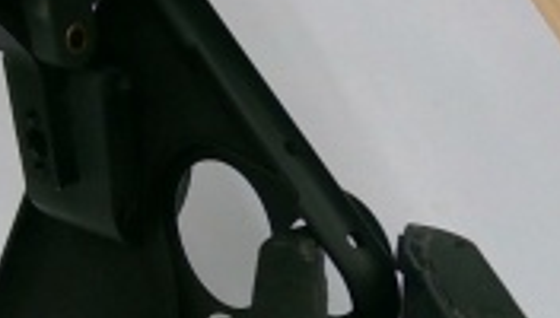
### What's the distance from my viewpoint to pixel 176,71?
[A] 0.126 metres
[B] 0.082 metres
A

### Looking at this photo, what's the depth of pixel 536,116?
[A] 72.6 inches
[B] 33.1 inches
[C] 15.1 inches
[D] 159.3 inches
C

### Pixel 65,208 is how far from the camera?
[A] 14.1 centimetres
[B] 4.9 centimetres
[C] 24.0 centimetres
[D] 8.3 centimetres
A

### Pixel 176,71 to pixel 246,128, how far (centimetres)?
1.7 centimetres

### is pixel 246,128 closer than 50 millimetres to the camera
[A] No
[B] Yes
A

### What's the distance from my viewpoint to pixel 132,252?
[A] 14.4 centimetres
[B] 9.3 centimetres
A

